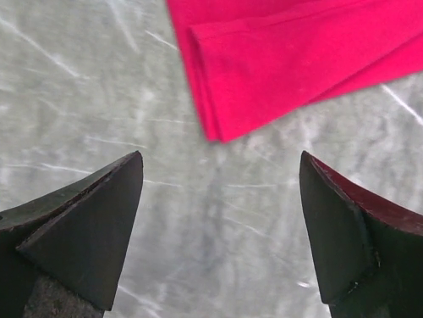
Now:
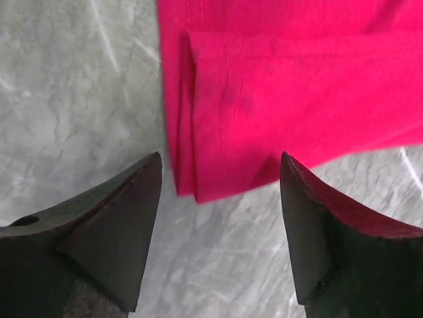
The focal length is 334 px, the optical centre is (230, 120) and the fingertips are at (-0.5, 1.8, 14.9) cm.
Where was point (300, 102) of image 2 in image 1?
[282, 58]
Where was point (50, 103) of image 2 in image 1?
[100, 81]
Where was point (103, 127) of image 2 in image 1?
[136, 94]
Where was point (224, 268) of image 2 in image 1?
[251, 203]
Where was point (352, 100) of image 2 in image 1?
[321, 49]
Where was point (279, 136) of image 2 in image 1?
[273, 85]
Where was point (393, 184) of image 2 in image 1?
[383, 112]
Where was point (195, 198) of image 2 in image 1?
[219, 139]
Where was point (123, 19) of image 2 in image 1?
[134, 18]
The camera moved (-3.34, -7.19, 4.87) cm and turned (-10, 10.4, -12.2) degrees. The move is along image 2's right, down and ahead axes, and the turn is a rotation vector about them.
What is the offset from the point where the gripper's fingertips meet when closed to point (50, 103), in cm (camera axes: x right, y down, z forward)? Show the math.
Same point in image 1: (100, 81)
Lens distortion: small
Without the rotation = (100, 81) rotated by (10, -10.4, 12.2) degrees = (36, -24)
Shift in y = -24 - 103 = -127 px
Pixels from centre = -24 - 120 = -144 px
Depth = (focal length · move down - pixels from centre · move ahead) / shift = (334 · (-7.19) - (-144) · 4.87) / (-127) = (-2401.46 - (-701.28)) / (-127) = -1700.18 / (-127) = 13.4 cm
Right of the camera = (x - centre x) · depth / focal length = (50 - 230) · 13.4 / 334 = -7.2 cm
Down from the camera = (y - centre y) · depth / focal length = (103 - 120) · 13.4 / 334 = -0.7 cm
Offset = (right, down, depth) - fingertips = (-7.2, -0.7, 13.4) - (-0.5, 1.8, 14.9) = (-6.7, -2.5, -1.5) cm
Would closing now pinch that exact spot? no
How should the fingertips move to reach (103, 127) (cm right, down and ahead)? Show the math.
Same point in image 1: (136, 94)
Lens distortion: small
Without the rotation = (136, 94) rotated by (10, -10.4, 12.2) degrees = (77, 1)
Shift in y = 1 - 127 = -126 px
Pixels from centre = 1 - 120 = -119 px
Depth = (focal length · move down - pixels from centre · move ahead) / shift = (334 · (-7.19) - (-119) · 4.87) / (-126) = (-2401.46 - (-579.53)) / (-126) = -1821.93 / (-126) = 14.5 cm
Right of the camera = (x - centre x) · depth / focal length = (103 - 230) · 14.5 / 334 = -5.5 cm
Down from the camera = (y - centre y) · depth / focal length = (127 - 120) · 14.5 / 334 = 0.3 cm
Offset = (right, down, depth) - fingertips = (-5.5, 0.3, 14.5) - (-0.5, 1.8, 14.9) = (-5.0, -1.5, -0.4) cm
Would closing now pinch that exact spot? maybe
